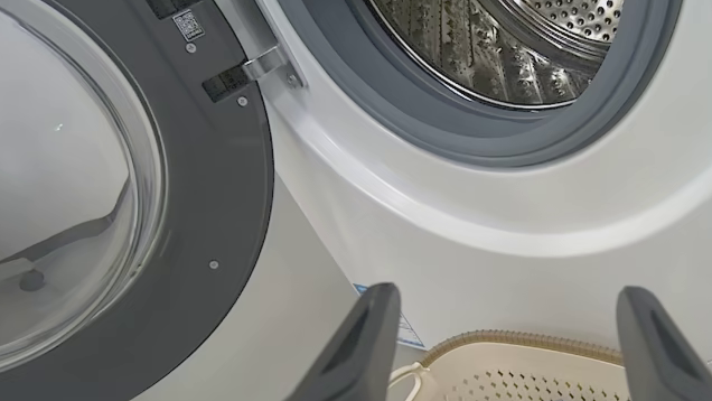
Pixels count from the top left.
Input: How much distance lies between pixel <93, 138> and pixel <281, 68>, point to point? Use inches. Tell me briefly.
Output: ~5.9in
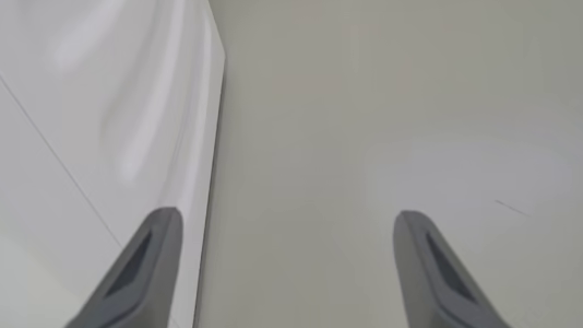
Input: How much distance lies between pixel <495, 156> and pixel <21, 23>, point to point? Use inches. Tell me briefly.
Output: ~15.7in
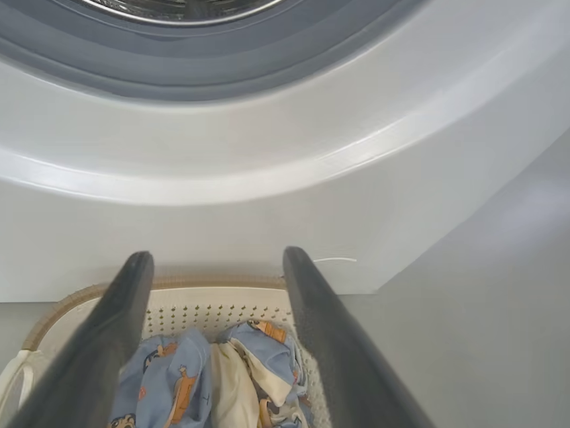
Input: How much distance lies between pixel <35, 152> and pixel <276, 79>, point to point? Use inches. Tell me briefly.
Output: ~6.1in
